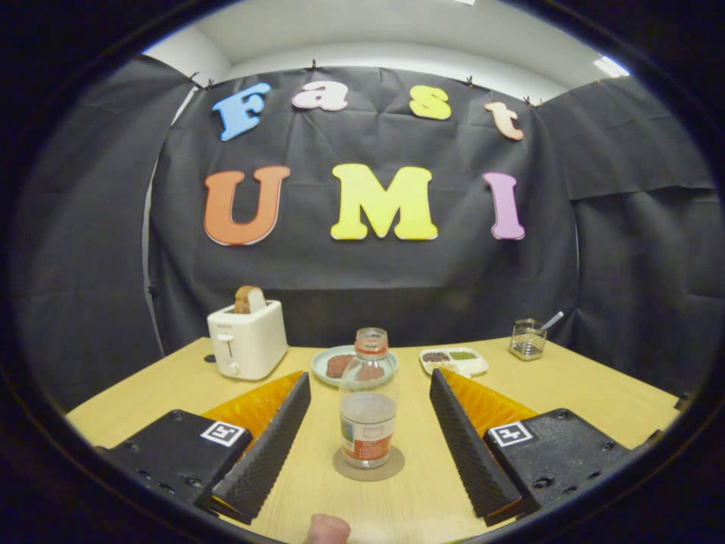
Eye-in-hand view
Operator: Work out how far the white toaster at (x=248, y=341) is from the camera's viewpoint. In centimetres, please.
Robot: 43.8
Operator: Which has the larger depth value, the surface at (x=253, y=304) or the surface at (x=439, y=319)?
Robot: surface at (x=439, y=319)
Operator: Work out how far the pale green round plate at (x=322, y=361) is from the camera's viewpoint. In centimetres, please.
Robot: 55.0
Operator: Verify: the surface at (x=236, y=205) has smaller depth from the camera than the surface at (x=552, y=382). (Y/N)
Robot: N
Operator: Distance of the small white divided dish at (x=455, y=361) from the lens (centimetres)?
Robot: 53.0
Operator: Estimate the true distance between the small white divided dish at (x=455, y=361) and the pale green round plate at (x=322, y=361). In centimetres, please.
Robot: 32.3
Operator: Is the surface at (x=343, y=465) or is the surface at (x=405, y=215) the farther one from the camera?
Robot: surface at (x=405, y=215)
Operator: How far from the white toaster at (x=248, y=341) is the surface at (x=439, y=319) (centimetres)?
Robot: 57.3
